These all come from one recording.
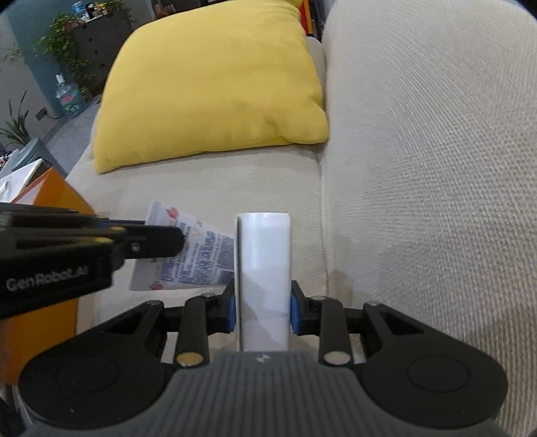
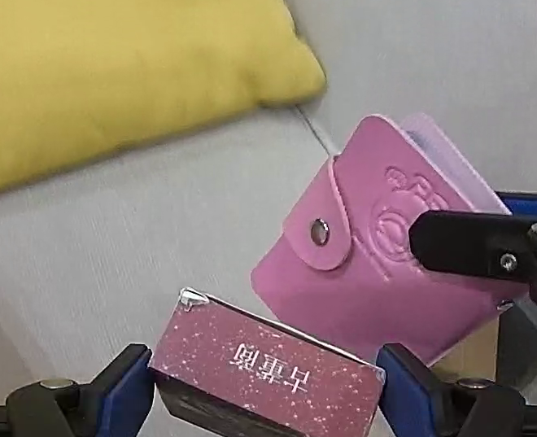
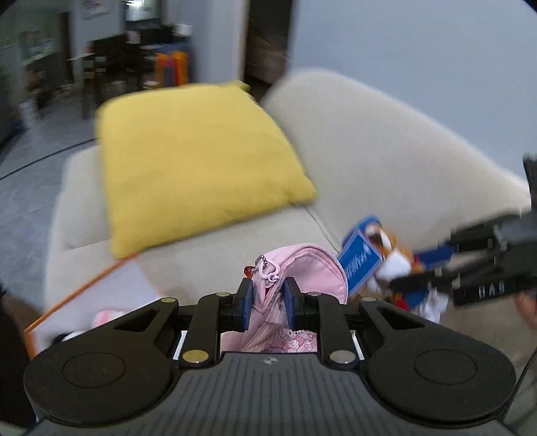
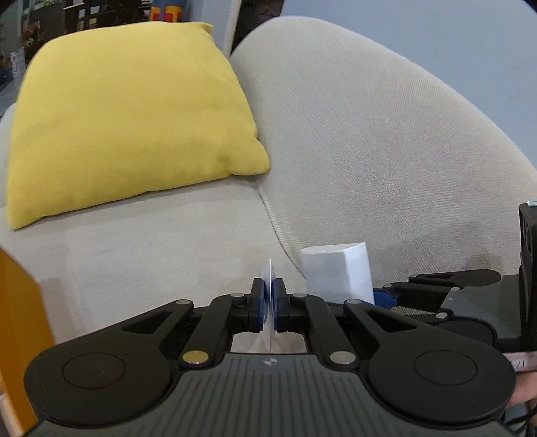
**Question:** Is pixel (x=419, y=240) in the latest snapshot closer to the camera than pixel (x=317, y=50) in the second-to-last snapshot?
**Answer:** yes

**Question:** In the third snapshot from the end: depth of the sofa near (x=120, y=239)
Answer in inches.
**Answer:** 16.5

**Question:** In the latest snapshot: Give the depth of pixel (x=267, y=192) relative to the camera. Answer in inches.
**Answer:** 15.1

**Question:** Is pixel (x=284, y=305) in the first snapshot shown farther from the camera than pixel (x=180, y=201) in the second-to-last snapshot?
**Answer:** no

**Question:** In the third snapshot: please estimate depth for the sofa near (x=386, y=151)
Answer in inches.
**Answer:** 15.4

